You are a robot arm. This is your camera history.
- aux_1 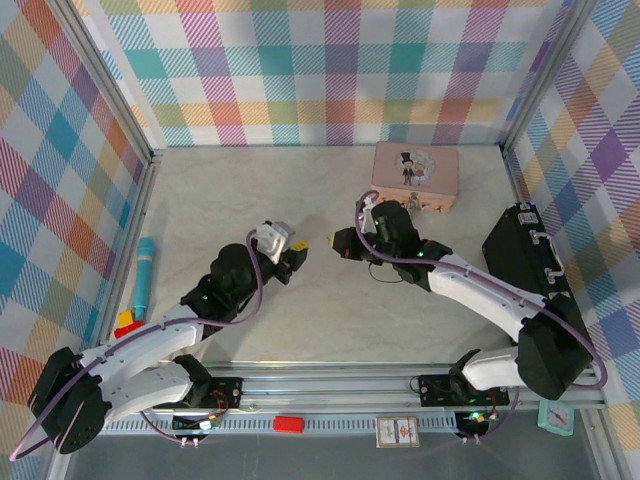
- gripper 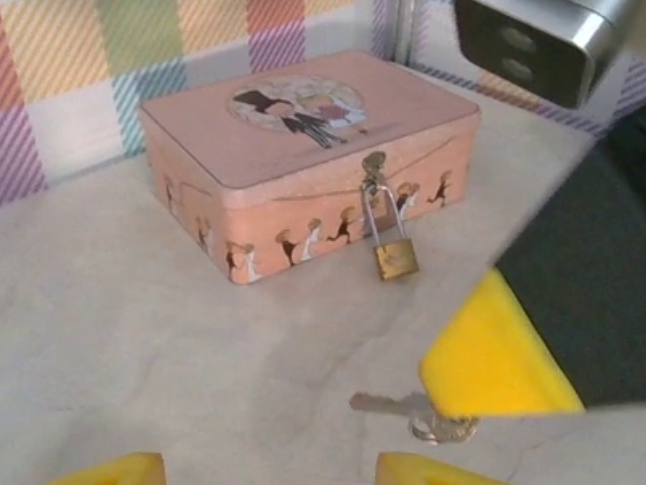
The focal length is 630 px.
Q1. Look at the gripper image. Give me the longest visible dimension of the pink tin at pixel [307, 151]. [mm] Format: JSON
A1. {"result_mm": 277}

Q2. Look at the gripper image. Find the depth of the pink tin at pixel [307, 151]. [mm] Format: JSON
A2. {"result_mm": 471}

